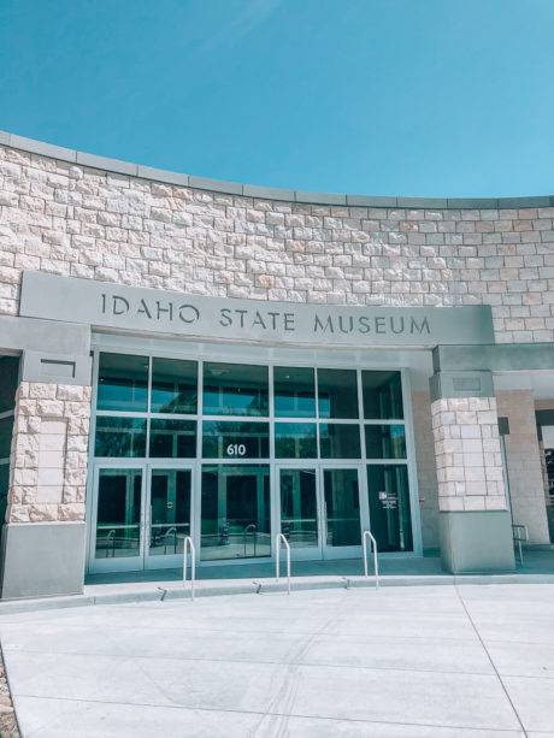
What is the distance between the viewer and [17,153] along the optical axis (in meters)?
9.84

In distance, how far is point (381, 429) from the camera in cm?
1370

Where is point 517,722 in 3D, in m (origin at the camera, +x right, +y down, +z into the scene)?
(1.69, 2.49, 4.07)

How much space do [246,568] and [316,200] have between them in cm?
760

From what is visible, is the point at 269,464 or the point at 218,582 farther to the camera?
the point at 269,464

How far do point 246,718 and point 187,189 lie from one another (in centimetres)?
931

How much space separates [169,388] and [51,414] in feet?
11.4

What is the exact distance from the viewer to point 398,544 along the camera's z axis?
43.6ft

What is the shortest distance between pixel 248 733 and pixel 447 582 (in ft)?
23.7

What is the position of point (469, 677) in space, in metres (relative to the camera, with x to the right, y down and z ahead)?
(1.69, 2.70, 5.07)

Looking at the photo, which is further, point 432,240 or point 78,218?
point 432,240

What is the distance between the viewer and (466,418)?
11.3 metres

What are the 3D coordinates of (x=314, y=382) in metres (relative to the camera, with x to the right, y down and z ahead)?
(0.89, 0.31, 13.49)

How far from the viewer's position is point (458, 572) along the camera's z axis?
10656mm

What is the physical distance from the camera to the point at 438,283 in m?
11.9

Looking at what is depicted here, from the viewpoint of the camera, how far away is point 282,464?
42.3 feet

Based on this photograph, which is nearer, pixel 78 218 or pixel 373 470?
pixel 78 218

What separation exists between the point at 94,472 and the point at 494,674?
8.44 metres

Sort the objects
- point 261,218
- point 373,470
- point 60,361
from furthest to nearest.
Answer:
point 373,470 → point 261,218 → point 60,361

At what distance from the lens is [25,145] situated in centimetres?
988

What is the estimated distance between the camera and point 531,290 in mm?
11836

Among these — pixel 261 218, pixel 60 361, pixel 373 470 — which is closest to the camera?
pixel 60 361

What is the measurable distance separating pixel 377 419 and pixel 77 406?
7.04 meters
